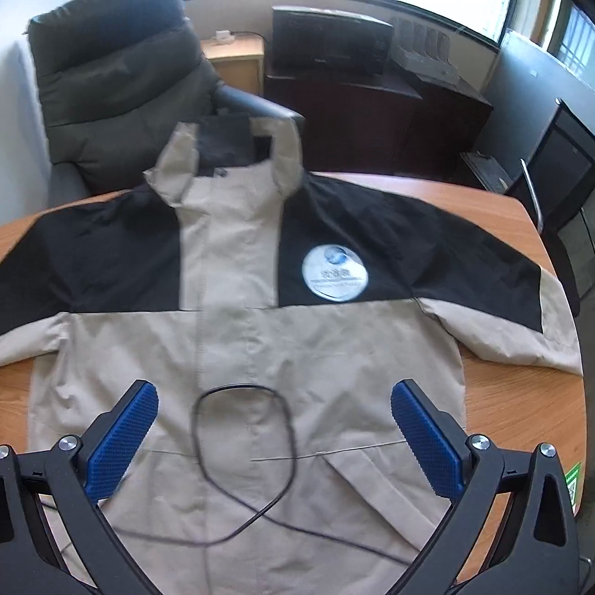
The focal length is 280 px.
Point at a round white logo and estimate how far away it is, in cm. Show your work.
Pixel: (334, 274)
Edges: (301, 273), (368, 273)
Apparent size = 368 - 301 = 67 px
True size ≈ 8.2 cm
Distance = focal length * true size / apparent size = 280 * 8.2 / 67 = 34.3 cm
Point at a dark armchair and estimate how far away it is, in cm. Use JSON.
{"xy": [119, 91], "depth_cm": 60.3}
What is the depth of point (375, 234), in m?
0.348
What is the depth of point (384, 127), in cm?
101.1
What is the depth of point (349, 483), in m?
0.234
